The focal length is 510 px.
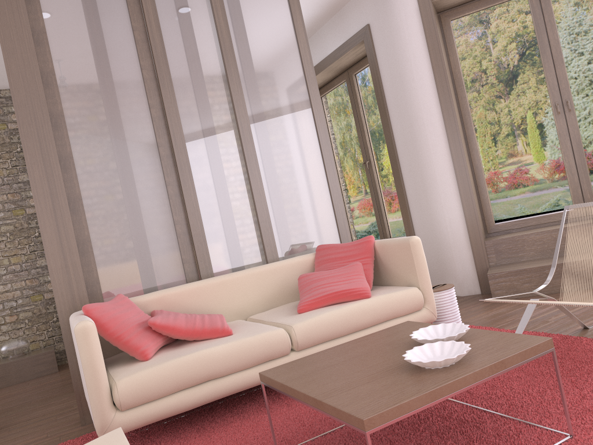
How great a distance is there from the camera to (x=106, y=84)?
12.4 ft

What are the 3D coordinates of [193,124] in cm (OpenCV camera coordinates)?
(-80, -76, 398)

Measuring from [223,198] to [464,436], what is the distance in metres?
2.55

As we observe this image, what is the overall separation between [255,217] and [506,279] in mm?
2180

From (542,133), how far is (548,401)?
10.8ft

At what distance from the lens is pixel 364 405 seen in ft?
5.32

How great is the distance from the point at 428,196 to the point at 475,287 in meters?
0.98

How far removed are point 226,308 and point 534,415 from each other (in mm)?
2119

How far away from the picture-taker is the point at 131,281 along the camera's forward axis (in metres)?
3.71

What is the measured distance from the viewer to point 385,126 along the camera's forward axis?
538 centimetres

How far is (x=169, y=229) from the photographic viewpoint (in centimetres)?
386

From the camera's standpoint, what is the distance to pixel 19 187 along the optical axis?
19.3 feet

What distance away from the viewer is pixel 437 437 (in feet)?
6.91

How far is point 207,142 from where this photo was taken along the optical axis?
4.01 m

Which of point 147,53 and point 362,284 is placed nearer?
point 362,284

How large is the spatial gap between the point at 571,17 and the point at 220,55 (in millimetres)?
3200

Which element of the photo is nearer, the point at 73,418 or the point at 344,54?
the point at 73,418

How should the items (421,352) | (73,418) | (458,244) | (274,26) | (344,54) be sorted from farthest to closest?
(344,54) → (458,244) → (274,26) → (73,418) → (421,352)

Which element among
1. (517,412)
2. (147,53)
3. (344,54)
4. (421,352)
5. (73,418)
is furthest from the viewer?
(344,54)

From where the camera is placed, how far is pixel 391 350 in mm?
2179

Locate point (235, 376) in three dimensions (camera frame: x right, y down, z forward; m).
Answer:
(-0.33, 0.84, 2.81)

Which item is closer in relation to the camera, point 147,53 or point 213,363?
point 213,363

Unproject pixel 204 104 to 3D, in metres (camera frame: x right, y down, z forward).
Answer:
(-0.72, -0.93, 4.03)
